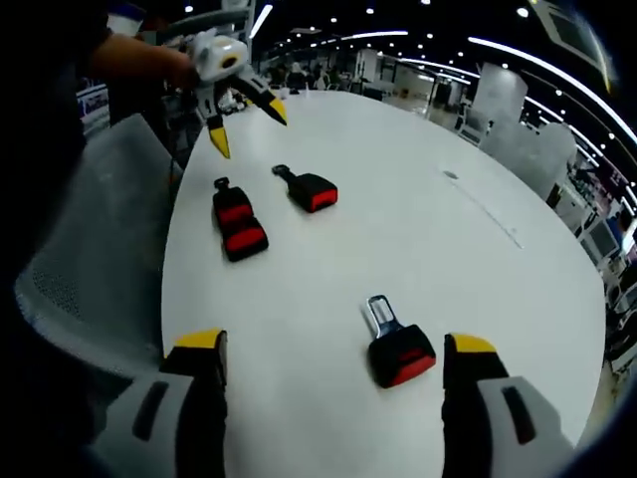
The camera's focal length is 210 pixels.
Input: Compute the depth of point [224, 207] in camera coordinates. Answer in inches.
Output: 9.6in.
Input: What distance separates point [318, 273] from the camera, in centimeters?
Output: About 22.9cm from the camera.
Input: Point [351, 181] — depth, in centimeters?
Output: It's about 36.6cm away.
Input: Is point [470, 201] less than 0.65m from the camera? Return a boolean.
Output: True
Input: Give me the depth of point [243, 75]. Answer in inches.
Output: 9.0in or so.
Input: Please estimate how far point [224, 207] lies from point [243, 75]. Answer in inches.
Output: Around 8.4in, point to point.
